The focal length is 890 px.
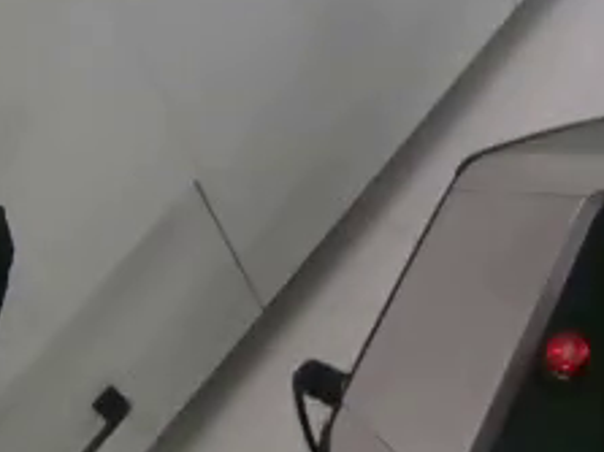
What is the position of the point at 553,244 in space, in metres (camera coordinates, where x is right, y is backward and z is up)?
(0.167, -0.598, -0.013)

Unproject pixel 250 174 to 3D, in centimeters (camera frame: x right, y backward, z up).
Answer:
(-3.7, -64.5, 3.6)

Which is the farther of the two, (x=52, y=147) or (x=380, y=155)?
(x=380, y=155)

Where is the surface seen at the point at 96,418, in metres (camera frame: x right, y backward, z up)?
(-0.147, -0.625, -0.137)

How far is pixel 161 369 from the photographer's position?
2.181 ft

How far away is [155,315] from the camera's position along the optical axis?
0.628 meters

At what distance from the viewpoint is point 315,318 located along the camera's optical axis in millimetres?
811

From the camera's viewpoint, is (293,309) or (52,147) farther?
(293,309)

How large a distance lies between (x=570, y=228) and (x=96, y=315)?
1.043 feet

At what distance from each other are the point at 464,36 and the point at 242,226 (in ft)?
0.946

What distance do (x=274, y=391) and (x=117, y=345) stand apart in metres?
0.214

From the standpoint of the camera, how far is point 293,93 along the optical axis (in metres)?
0.640

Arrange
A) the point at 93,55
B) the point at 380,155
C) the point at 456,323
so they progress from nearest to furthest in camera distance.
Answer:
the point at 93,55
the point at 456,323
the point at 380,155

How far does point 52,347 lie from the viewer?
21.67 inches

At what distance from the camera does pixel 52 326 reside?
540 mm

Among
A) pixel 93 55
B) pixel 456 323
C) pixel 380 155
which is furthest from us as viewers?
pixel 380 155

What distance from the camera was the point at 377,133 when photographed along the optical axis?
76.3cm

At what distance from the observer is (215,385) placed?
31.06 inches

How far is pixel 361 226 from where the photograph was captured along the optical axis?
33.35 inches

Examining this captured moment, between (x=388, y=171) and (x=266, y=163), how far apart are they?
0.245 metres

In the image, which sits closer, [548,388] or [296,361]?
[548,388]

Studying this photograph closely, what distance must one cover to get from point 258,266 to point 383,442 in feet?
0.676

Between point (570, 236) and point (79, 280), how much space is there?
0.320 m
